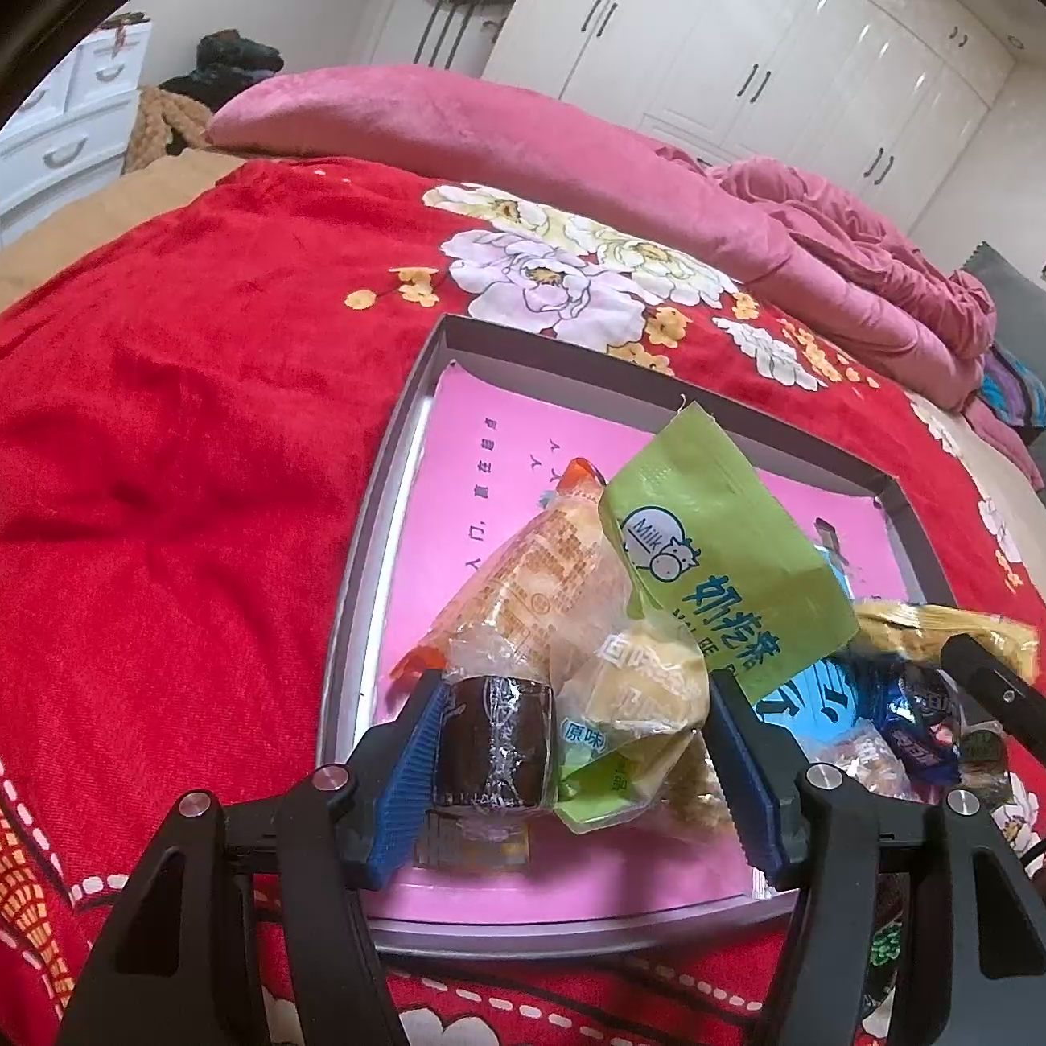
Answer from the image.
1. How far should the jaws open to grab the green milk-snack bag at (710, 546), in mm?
35mm
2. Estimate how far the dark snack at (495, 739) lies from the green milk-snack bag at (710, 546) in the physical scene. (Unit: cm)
6.2cm
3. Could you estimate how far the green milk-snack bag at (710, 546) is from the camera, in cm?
10.4cm
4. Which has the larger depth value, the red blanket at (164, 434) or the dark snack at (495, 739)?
the red blanket
